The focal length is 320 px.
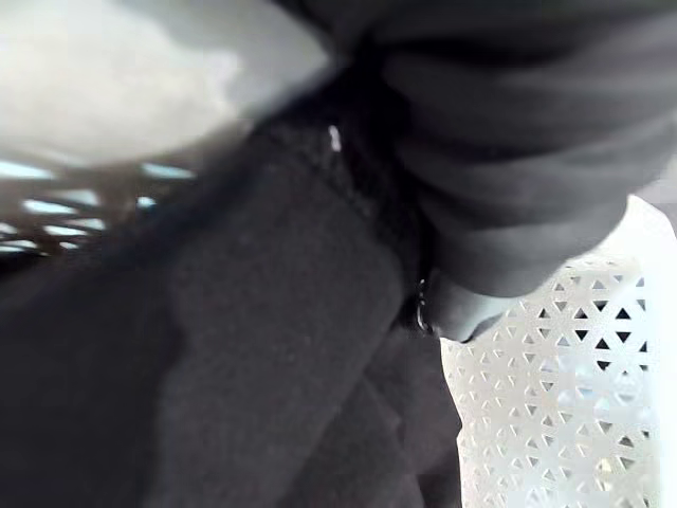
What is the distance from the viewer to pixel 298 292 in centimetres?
6.4

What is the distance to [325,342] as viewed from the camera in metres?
0.066

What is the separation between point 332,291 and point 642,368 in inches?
4.95

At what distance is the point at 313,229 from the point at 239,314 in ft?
0.073

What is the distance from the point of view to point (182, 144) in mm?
62

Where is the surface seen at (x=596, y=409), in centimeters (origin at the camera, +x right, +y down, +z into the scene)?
(10.1, 5.8, 12.9)

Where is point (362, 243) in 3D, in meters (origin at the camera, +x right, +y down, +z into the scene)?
(0.004, -0.005, 0.071)

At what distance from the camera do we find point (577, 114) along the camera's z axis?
0.043 meters

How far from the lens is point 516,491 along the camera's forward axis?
150 mm

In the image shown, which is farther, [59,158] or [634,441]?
[634,441]

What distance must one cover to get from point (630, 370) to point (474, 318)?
9.0 cm

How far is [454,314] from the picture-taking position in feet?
0.261

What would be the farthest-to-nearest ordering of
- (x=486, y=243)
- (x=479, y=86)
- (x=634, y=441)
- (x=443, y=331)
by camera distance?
(x=634, y=441) → (x=443, y=331) → (x=486, y=243) → (x=479, y=86)

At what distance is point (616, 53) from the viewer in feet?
0.123

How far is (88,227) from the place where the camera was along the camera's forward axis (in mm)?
74

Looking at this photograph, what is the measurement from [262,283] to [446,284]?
42 mm

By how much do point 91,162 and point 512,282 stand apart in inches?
3.46

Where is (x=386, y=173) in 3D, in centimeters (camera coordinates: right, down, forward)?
(0.9, -2.1, 7.2)

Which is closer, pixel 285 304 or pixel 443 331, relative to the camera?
pixel 285 304

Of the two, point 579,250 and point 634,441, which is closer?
point 579,250

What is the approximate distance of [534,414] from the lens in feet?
0.478

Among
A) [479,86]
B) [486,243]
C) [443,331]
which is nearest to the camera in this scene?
[479,86]

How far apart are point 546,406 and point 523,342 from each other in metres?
0.029
